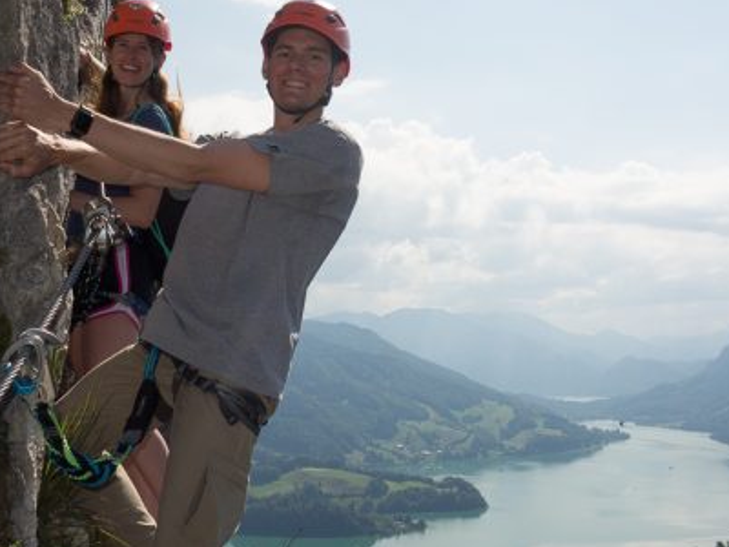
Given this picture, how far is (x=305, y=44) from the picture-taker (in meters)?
5.22

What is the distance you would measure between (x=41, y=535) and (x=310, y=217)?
269cm

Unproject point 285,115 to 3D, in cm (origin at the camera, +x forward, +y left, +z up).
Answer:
(516, 47, 93)

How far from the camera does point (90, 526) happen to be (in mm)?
5878

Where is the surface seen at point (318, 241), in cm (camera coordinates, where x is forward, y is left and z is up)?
(491, 26, 18)

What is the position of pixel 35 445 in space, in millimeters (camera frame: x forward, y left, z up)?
(5294, 1988, -1040)

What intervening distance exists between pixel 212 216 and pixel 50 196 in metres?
1.62

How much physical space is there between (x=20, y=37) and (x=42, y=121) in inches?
31.6

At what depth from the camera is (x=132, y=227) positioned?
20.8ft

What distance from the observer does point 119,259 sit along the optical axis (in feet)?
20.9

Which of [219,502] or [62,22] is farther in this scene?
[62,22]

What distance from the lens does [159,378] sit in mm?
5183

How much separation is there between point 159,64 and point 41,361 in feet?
10.0

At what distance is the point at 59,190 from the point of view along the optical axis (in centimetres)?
595

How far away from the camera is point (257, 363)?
187 inches

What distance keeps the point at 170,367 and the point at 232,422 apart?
0.62 metres

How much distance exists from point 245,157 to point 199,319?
0.96 metres

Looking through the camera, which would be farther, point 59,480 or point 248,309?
point 59,480

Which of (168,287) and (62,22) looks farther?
(62,22)

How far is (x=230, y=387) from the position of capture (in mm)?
4800

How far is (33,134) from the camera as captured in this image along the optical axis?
5355 millimetres
